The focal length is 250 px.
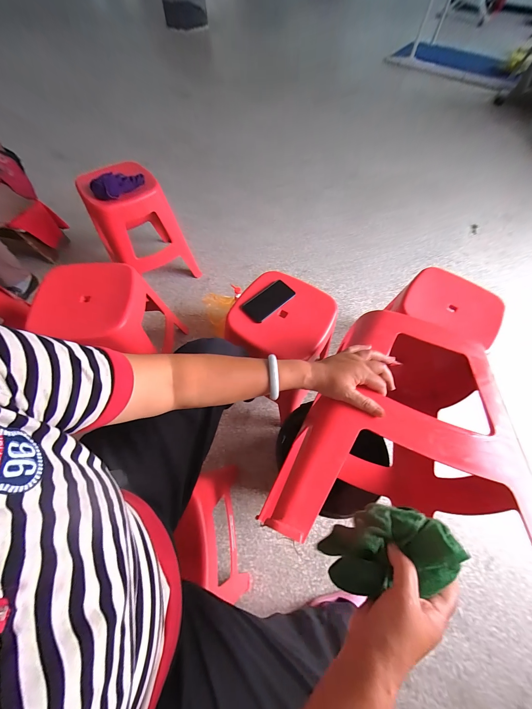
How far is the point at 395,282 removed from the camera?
1.386 m

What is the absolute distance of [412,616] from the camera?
256mm

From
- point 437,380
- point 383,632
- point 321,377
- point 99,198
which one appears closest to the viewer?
point 383,632

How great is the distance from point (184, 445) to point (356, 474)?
1.471 ft

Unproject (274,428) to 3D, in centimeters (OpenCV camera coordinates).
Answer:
(3.7, 30.6, 103.9)

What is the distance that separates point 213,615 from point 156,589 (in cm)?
20.6

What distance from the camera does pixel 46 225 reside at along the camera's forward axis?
1.343 metres

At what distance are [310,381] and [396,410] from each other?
0.464 feet

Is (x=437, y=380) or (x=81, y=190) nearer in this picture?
(x=437, y=380)

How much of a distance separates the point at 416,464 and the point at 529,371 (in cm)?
110.3

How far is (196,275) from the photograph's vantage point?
55.77 inches

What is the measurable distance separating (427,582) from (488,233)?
1983 mm

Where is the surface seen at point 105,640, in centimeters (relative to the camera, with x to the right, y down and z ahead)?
(-11.6, 20.7, 18.3)

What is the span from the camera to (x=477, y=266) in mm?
1447

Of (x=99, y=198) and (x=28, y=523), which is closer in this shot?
(x=28, y=523)

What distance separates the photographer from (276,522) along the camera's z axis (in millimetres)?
298

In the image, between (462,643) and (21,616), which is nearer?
(21,616)

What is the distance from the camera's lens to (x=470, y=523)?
0.891m

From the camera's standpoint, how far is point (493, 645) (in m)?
0.766

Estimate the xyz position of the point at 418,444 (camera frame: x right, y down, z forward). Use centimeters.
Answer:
(22.1, 13.0, 36.5)

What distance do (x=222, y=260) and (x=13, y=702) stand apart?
1.558m

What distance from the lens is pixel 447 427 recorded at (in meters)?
0.380

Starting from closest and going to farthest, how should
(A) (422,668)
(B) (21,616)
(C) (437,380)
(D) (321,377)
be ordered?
(B) (21,616)
(D) (321,377)
(C) (437,380)
(A) (422,668)
